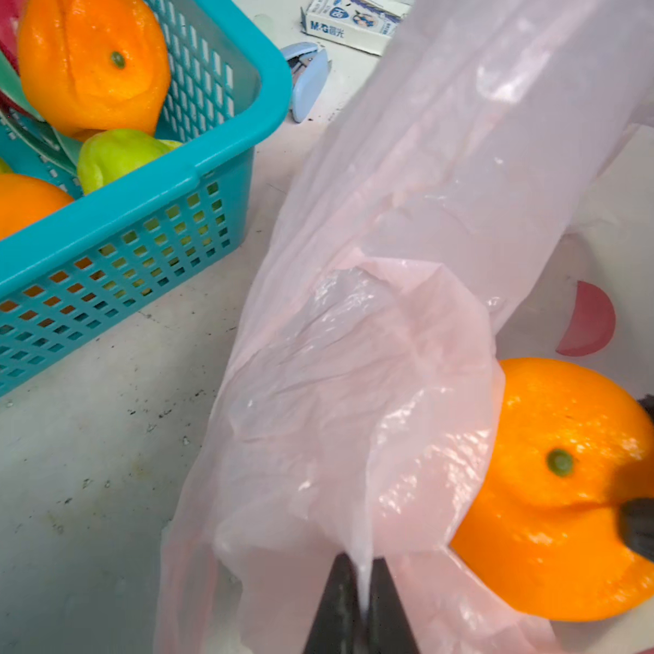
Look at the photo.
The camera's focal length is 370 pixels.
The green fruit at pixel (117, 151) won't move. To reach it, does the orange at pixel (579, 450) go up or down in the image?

up

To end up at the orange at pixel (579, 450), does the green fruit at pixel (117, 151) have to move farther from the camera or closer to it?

closer

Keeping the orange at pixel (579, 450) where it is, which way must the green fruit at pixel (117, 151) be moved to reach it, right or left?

right

